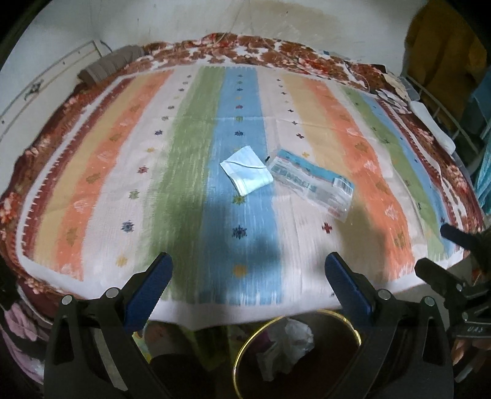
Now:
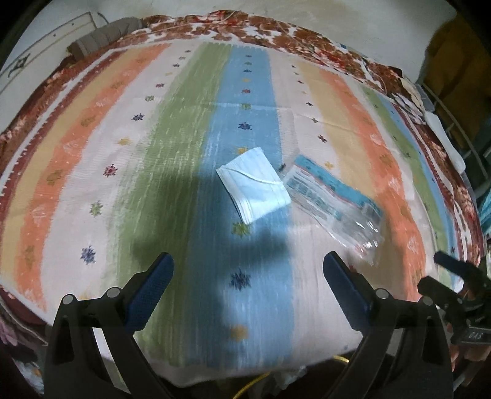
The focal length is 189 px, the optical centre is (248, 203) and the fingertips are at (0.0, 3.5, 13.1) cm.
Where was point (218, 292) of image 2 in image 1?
[223, 241]
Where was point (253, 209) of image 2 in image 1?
[246, 186]
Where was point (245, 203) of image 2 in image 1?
[241, 182]
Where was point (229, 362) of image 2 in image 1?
[233, 297]
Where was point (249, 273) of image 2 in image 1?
[245, 227]
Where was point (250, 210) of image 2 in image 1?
[244, 186]
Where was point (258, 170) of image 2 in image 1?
[248, 160]
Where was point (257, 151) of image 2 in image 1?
[247, 148]
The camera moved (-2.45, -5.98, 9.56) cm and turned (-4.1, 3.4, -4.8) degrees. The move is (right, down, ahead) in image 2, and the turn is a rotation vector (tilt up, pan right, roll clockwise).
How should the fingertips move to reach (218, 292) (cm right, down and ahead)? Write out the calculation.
Match in image 1: (223, 241)
Lens distortion: too large to triangulate
Depth by eye ≈ 17.9 cm
Right of the camera ≈ -3.2 cm
Down from the camera ≈ 9.3 cm
Offset = (right, down, depth) - fingertips = (-3.2, 9.3, 17.9) - (0.0, 3.5, 13.1) = (-3.2, 5.8, 4.8) cm
If I closed now, would that point be between the fingertips? no
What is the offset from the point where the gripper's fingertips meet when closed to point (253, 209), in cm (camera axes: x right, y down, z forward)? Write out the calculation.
Match in image 1: (246, 186)
Lens distortion: small
Corrected for the turn = (246, 186) rotated by (4.1, -3.4, 4.8) degrees = (237, 172)
Parallax in y = 172 - 209 = -37 px
Pixels from centre = 172 - 203 = -31 px
Depth = (focal length * move down - pixels from centre * move ahead) / parallax = (189 * (-5.98) - (-31) * 9.56) / (-37) = (-1130.22 - (-296.36)) / (-37) = -833.86 / (-37) = 22.5 cm
Right of the camera = (x - centre x) * depth / focal length = (253 - 248) * 22.5 / 189 = 0.6 cm
Down from the camera = (y - centre y) * depth / focal length = (209 - 203) * 22.5 / 189 = 0.7 cm
Offset = (right, down, depth) - fingertips = (0.6, 0.7, 22.5) - (0.0, 3.5, 13.1) = (0.6, -2.8, 9.4) cm
If I closed now, would that point be between the fingertips? no
